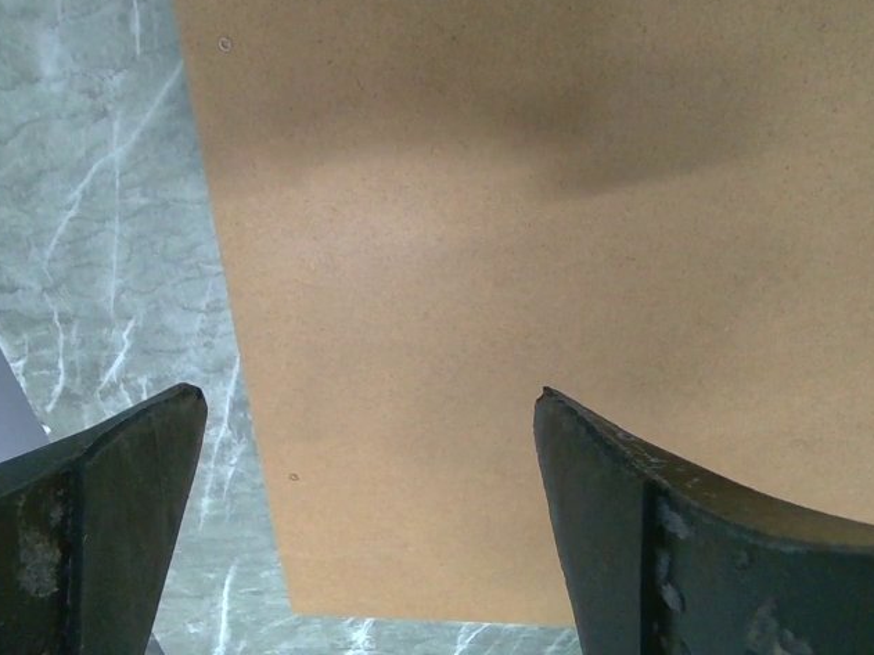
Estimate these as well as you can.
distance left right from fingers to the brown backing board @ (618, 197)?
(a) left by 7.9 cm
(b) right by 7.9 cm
b
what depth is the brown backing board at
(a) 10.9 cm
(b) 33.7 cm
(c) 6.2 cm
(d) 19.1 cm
d
